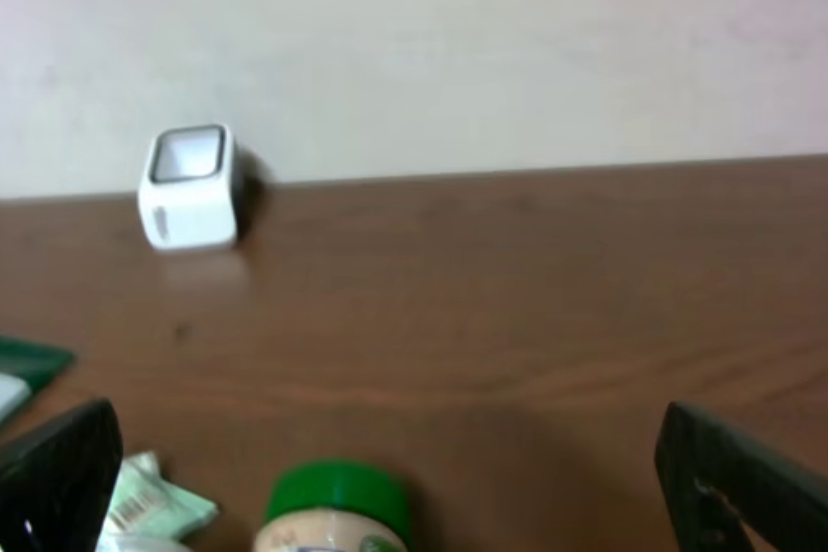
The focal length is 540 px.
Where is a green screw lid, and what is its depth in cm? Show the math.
Location: (342, 485)
Endpoints: (276, 485), (405, 508)
Apparent span = √((405 − 276)² + (508 − 485)²) = 131 px
Physical span ≈ 5.7 cm
Depth = focal length × physical span / apparent span = 540 × 5.7 / 131 = 23.5 cm
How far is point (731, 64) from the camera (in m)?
0.55
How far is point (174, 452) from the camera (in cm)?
32.2
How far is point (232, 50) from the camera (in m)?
0.57
